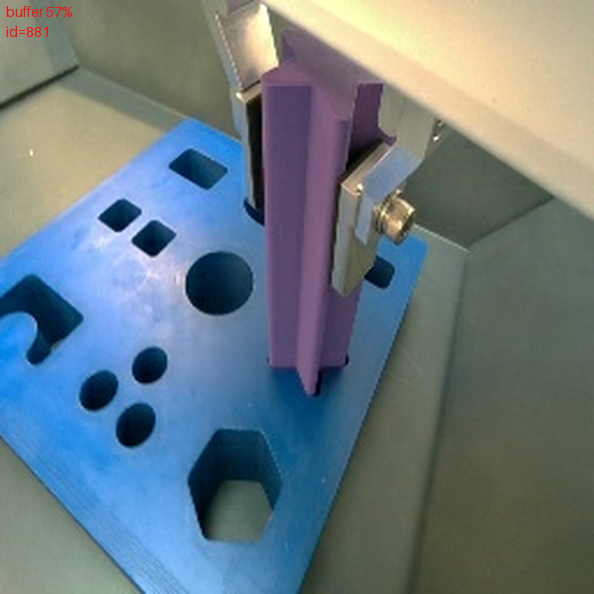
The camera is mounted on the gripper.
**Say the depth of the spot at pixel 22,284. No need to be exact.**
22 cm

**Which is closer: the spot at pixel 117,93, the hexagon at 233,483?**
The hexagon at 233,483

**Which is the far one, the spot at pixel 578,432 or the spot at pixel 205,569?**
The spot at pixel 578,432

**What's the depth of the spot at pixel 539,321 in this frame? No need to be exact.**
23 cm

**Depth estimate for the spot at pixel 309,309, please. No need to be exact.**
16 cm

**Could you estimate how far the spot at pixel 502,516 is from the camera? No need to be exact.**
18 cm

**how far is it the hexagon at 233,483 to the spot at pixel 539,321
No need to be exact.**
21 cm

